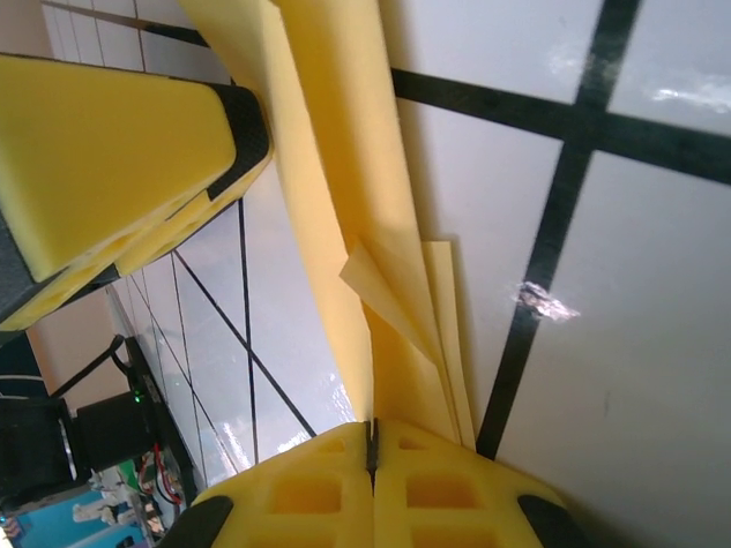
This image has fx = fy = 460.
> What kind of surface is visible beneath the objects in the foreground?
A glossy white surface with black lines
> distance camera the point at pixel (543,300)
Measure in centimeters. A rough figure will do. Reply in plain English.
Maybe 6cm.
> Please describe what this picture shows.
Yellow gripper fingers hold a folded piece of yellow material over a shiny white surface marked with black lines, with another yellow and black gripper and some electronic equipment at the left.
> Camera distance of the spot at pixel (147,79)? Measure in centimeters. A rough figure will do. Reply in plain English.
Its depth is about 8cm.
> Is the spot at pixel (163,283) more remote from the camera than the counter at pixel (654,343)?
Yes.
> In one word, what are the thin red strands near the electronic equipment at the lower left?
Wires
